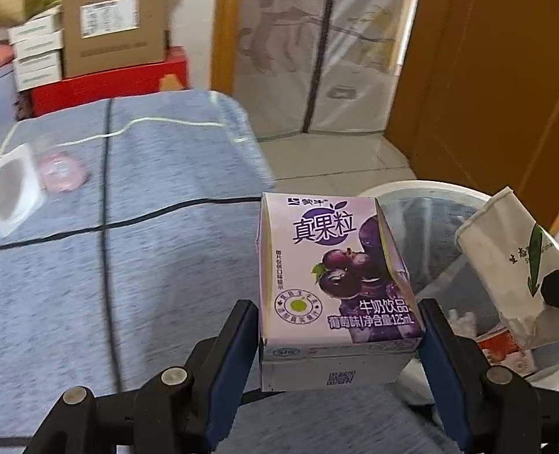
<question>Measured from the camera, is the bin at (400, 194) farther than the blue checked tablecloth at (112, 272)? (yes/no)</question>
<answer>Yes</answer>
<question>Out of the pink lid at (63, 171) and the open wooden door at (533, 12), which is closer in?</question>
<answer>The pink lid</answer>
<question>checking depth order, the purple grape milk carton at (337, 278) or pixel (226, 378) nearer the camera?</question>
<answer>Pixel (226, 378)</answer>
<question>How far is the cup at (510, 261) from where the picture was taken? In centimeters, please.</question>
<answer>Approx. 16.8 cm</answer>
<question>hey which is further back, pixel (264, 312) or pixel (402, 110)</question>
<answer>Pixel (402, 110)</answer>
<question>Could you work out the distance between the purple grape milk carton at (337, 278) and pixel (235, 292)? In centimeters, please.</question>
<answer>Approx. 12.2 cm</answer>
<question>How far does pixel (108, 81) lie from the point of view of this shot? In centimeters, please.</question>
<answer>Approx. 69.5 cm</answer>
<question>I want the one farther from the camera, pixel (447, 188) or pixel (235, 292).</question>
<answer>Pixel (447, 188)</answer>
